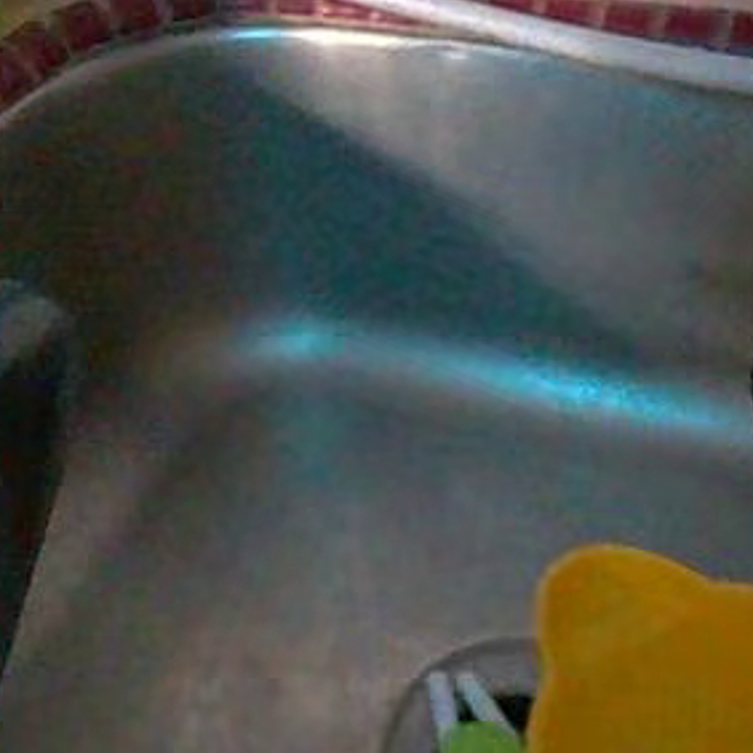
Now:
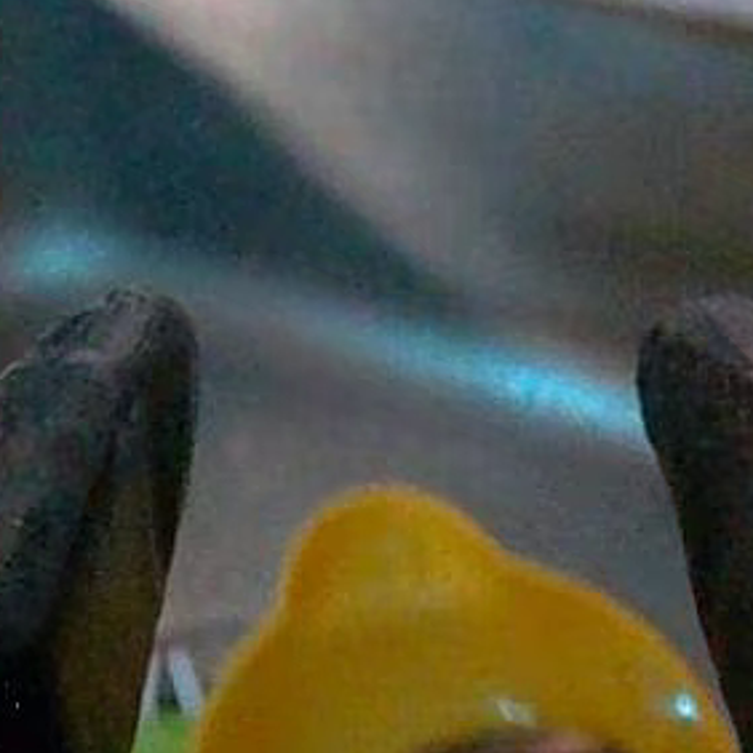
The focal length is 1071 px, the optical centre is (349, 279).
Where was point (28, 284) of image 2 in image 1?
[256, 366]
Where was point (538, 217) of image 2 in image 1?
[722, 279]
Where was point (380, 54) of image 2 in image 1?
[582, 154]
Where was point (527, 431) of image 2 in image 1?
[718, 461]
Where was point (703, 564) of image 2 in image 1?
on the gripper
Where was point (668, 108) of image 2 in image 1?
out of view
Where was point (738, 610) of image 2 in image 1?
on the gripper
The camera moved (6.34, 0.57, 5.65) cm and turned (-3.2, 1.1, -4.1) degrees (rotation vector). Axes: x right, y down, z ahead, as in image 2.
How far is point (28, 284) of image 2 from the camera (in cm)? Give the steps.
In image 1: (256, 366)
Lens distortion: small
With the camera's turn undone = (256, 366) rotated by (3.2, -1.1, 4.1) degrees = (232, 299)
Parallax in x = 232 - 28 = 204 px
Pixels from centre = 232 - 349 = -117 px
Depth = (focal length * move right - pixels from centre * move ahead) / parallax = (1071 * 6.34 - (-117) * 5.65) / 204 = (6790.14 - (-661.05)) / 204 = 7451.19 / 204 = 36.5 cm
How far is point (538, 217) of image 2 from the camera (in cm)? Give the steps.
In image 1: (722, 279)
Lens distortion: small
With the camera's turn undone = (722, 279) rotated by (3.2, -1.1, 4.1) degrees = (701, 245)
Parallax in x = 701 - 538 = 163 px
Pixels from centre = 701 - 349 = 352 px
Depth = (focal length * move right - pixels from centre * move ahead) / parallax = (1071 * 6.34 - 352 * 5.65) / 163 = (6790.14 - 1988.8) / 163 = 4801.34 / 163 = 29.5 cm
